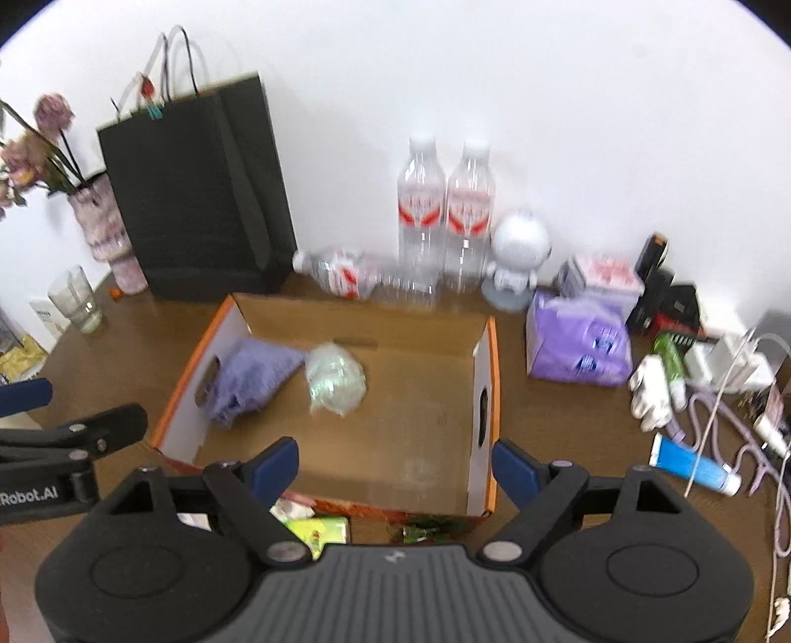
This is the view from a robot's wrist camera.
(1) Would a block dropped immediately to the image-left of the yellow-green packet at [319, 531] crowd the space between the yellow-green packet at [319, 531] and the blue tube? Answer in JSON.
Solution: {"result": "no"}
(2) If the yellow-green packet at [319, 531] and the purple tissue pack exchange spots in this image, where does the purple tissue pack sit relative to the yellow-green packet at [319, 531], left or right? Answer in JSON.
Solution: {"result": "left"}
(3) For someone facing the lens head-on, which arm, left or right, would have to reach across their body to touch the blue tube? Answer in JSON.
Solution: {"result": "right"}
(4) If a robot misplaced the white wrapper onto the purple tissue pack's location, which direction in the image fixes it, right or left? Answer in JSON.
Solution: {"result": "left"}
